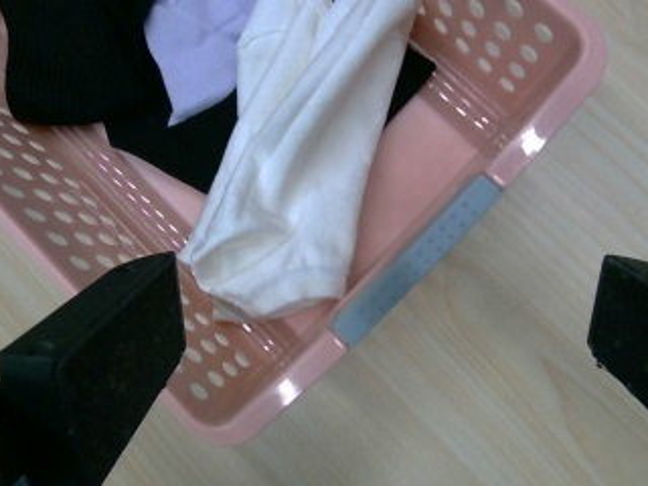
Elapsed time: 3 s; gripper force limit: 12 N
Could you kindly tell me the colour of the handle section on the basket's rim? Greyish blue
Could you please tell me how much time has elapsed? 3 s
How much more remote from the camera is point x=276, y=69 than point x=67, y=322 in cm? Roughly 14.6 cm.
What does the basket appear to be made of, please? The basket appears to be made of plastic.
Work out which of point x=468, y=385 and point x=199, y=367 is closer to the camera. Point x=199, y=367.
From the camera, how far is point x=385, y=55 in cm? Roughly 20.9 cm.
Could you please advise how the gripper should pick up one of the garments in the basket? Pinch a fold and lift gently
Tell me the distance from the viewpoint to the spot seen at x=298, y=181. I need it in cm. Roughly 22.2 cm.
